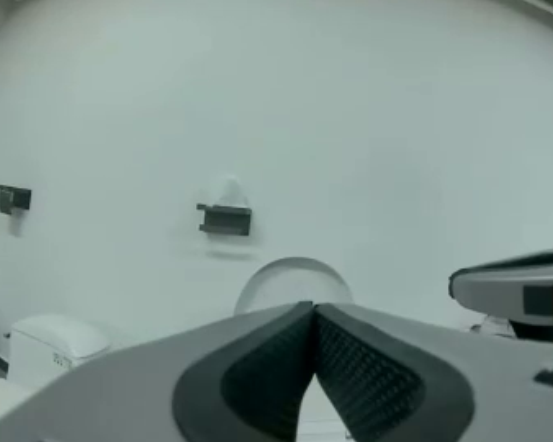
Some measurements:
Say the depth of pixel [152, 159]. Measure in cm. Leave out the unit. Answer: 95.3
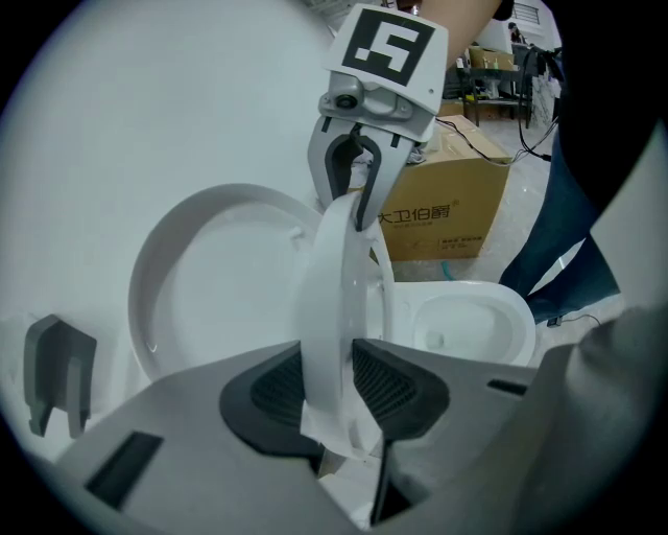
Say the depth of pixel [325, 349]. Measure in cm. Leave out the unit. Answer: 7.5
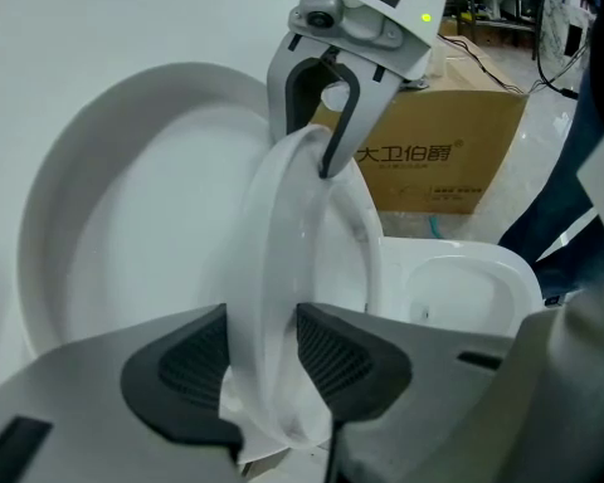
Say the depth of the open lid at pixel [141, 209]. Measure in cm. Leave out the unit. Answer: 9.1
